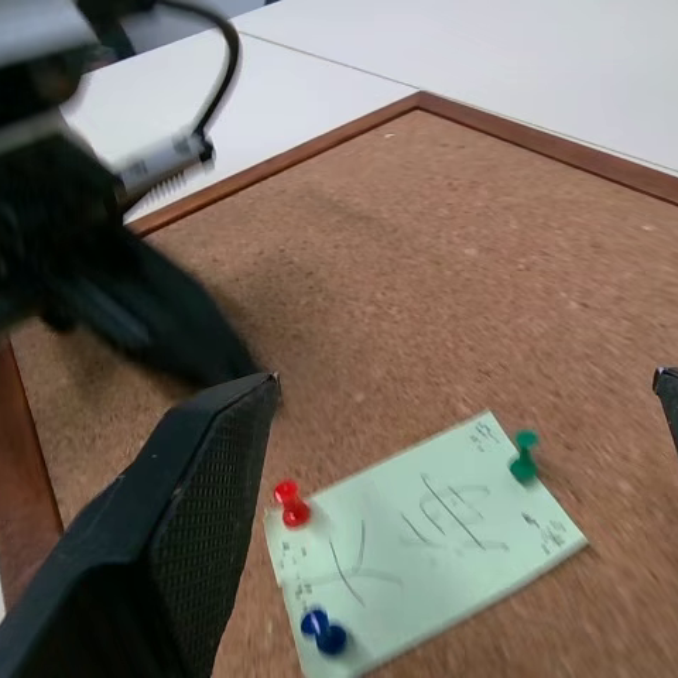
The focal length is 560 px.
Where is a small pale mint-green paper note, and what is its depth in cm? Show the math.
Pixel: (424, 544)
Edge pixels: (287, 606), (543, 487)
Apparent span = √((543 − 287)² + (606 − 487)²) = 282 px
Real span ≈ 7.4 cm
Distance = focal length × real span / apparent span = 560 × 7.4 / 282 = 14.7 cm
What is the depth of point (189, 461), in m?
0.069
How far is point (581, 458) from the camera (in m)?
0.158
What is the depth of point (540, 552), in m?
0.141
